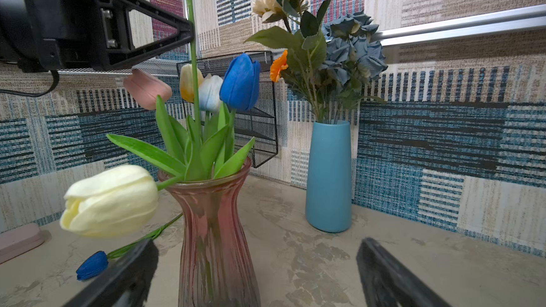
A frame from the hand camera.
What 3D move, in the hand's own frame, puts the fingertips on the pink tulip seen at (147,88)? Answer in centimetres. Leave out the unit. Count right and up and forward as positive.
-11.4, 2.6, 16.0
